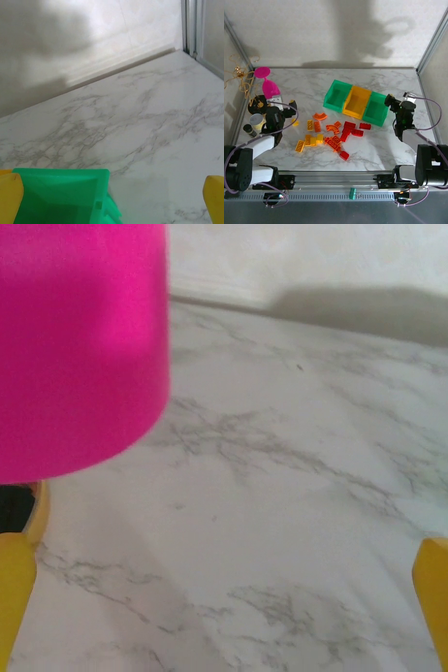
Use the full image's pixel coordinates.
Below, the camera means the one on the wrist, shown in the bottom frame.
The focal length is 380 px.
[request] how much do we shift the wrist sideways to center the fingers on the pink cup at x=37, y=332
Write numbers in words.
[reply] Left four centimetres.
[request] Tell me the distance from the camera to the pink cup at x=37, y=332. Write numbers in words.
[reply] Seven centimetres.
